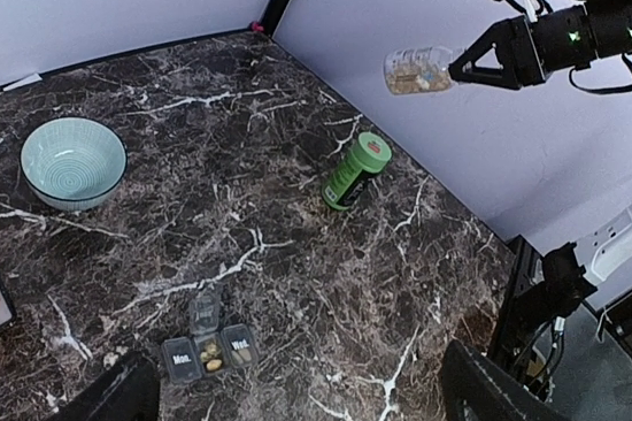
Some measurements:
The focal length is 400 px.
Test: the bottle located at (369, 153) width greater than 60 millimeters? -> No.
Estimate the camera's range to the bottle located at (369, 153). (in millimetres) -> 478 millimeters.
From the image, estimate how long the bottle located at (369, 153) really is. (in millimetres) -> 114 millimeters.
